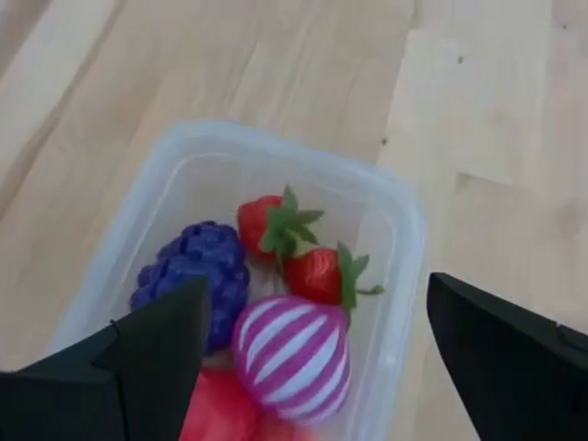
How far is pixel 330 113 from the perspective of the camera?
0.807 ft

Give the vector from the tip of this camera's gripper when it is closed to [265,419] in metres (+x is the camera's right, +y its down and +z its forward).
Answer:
(-0.017, 0.059, 0.045)

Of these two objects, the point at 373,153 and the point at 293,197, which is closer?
the point at 293,197

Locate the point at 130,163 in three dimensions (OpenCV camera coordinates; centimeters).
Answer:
(-9.4, -3.3, 22.5)

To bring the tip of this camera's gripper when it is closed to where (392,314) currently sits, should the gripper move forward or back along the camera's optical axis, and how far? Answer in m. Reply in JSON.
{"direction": "forward", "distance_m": 0.044}

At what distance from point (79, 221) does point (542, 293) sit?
253 mm

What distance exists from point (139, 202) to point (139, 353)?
11.2 cm

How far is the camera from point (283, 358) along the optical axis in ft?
0.479

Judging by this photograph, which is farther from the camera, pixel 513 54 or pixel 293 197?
pixel 513 54

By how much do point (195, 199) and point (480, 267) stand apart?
0.162m

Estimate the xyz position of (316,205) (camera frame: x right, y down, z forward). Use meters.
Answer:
(0.013, -0.009, 0.224)

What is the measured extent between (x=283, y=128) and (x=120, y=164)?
0.320ft

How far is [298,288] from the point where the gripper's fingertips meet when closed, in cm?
7.4

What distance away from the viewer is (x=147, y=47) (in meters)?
0.254

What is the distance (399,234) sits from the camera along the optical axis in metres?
0.168

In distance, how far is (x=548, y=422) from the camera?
66 mm

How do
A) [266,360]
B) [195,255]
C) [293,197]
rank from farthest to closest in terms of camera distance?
[293,197] > [195,255] > [266,360]

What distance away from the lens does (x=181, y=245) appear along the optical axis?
0.174 metres

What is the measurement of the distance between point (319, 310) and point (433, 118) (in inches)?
6.11

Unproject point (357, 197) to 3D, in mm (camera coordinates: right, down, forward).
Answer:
(28, -10, 180)

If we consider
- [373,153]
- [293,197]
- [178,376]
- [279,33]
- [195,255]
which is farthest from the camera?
[279,33]

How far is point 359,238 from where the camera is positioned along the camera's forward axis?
220 millimetres

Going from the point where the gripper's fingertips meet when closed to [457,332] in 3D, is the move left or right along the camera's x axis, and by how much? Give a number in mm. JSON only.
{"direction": "right", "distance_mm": 31}

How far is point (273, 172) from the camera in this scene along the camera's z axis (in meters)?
0.183

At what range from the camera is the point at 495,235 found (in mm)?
226

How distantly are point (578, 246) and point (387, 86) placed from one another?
0.475 ft

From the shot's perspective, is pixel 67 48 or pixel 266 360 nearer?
pixel 266 360
